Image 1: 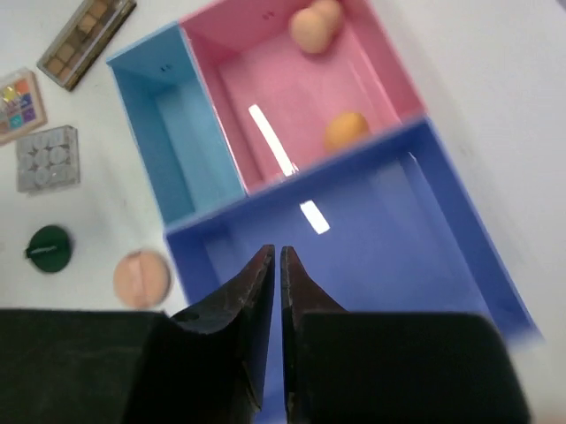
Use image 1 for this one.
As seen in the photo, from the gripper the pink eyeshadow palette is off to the left.
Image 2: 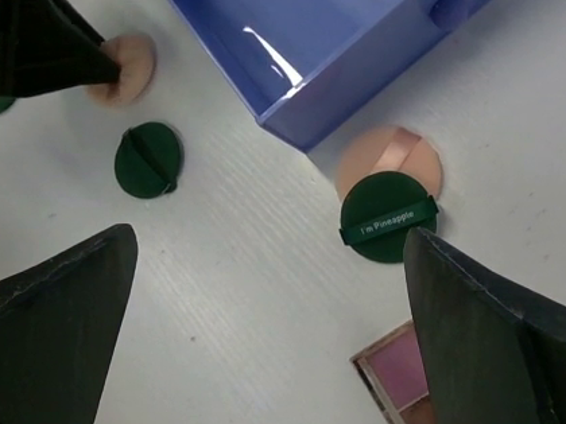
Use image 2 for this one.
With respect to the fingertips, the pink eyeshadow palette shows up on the right side of the frame.
